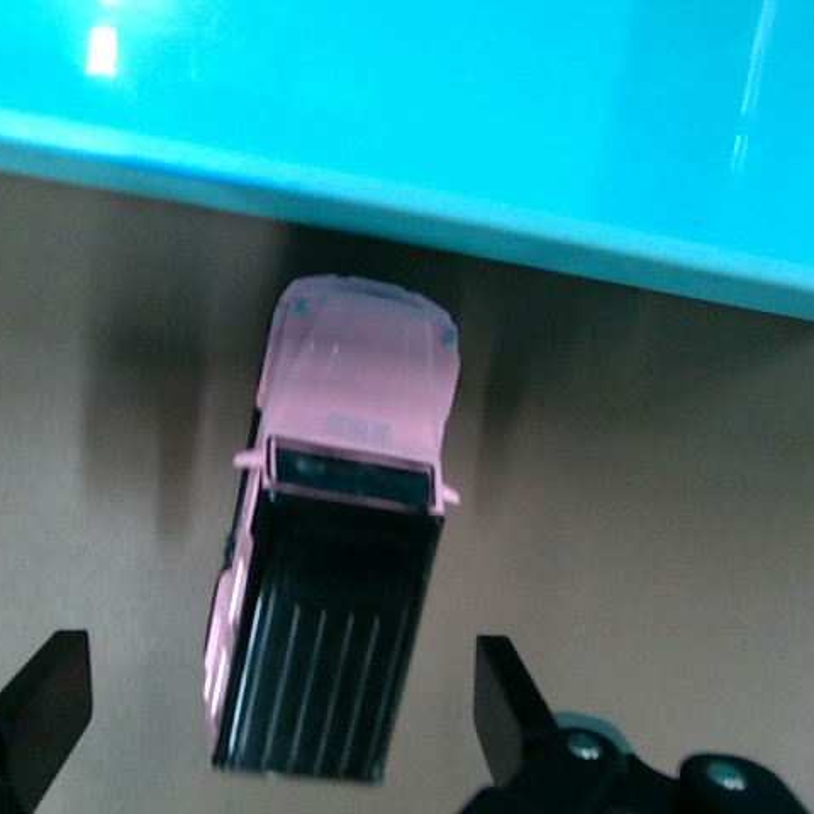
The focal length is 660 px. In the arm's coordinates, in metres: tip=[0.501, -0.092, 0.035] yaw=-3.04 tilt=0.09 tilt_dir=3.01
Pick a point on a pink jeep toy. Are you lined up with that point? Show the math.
Pink jeep toy: at (345, 490)
Going straight down, the gripper lands at: (288, 648)
Offset right in the picture: about 0.014 m
Offset up in the picture: about 0.044 m
Picture right, in the arm's axes = (cos(yaw), sin(yaw)) = (cos(-3.04), sin(-3.04)) = (-0.995, -0.101)
Picture up, in the arm's axes = (-sin(yaw), cos(yaw)) = (0.101, -0.995)
Move = offset right * picture right + offset up * picture up = 0.014 * (-0.995, -0.101) + 0.044 * (0.101, -0.995) = (-0.009, -0.045) m
Target = tip + move = (0.501, -0.092) + (-0.009, -0.045) = (0.492, -0.137) m
Length of the move = sqrt((-0.009)^2 + (-0.045)^2) = 0.046 m
Lined up (within 0.02 m)? 0.046 >= 0.02, so no
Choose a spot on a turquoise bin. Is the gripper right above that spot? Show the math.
Turquoise bin: at (675, 144)
Going straight down, the gripper lands at: (288, 648)
Offset right in the picture: about 0.125 m
Offset up in the picture: about 0.134 m
Picture right, in the arm's axes = (cos(yaw), sin(yaw)) = (cos(-3.04), sin(-3.04)) = (-0.995, -0.101)
Picture up, in the arm's axes = (-sin(yaw), cos(yaw)) = (0.101, -0.995)
Move = offset right * picture right + offset up * picture up = 0.125 * (-0.995, -0.101) + 0.134 * (0.101, -0.995) = (-0.111, -0.146) m
Target = tip + move = (0.501, -0.092) + (-0.111, -0.146) = (0.390, -0.238) m
Length of the move = sqrt((-0.111)^2 + (-0.146)^2) = 0.183 m
Lined up (within 0.02 m)? 0.183 >= 0.02, so no
